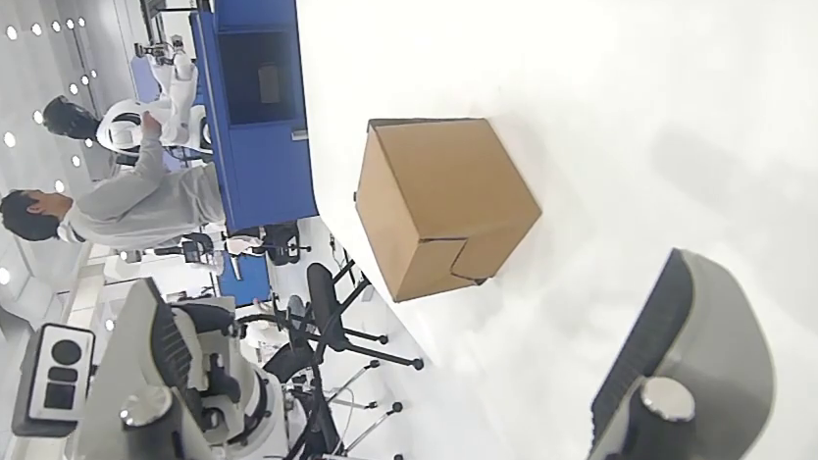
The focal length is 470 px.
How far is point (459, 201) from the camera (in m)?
0.273
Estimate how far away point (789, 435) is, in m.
0.174
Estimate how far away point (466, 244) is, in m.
0.277
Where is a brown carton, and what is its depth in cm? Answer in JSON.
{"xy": [442, 204], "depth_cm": 26.9}
